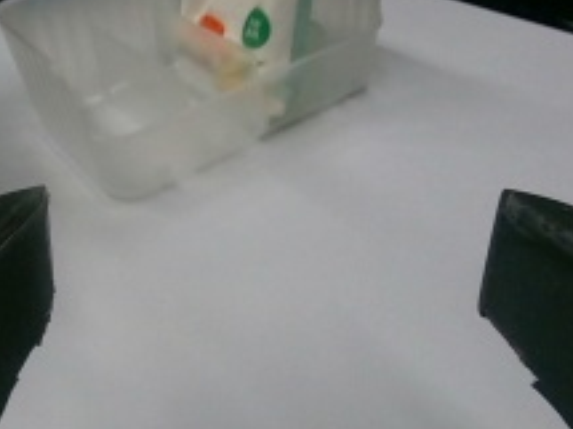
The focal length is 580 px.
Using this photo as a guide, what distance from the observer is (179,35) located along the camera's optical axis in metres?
0.403

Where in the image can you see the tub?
(187, 78)

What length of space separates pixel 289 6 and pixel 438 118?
0.128 m

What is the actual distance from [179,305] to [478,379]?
13.6 cm

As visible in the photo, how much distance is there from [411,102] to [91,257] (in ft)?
0.807

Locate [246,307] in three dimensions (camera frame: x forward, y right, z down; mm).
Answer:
(281, -20, 45)

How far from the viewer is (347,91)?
419 millimetres

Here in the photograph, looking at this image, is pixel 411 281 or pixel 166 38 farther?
pixel 166 38

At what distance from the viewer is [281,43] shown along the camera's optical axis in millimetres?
357

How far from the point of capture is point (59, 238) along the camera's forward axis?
1.042 feet

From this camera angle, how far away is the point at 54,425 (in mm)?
232

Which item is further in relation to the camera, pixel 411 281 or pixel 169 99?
pixel 169 99

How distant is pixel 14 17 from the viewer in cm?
35.7

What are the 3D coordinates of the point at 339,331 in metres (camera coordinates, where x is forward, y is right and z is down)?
(0.271, 0.023, 0.053)

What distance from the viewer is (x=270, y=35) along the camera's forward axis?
13.93 inches

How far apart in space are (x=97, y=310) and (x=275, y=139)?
6.66 inches

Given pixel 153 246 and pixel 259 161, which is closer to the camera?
pixel 153 246

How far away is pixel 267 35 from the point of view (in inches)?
13.88
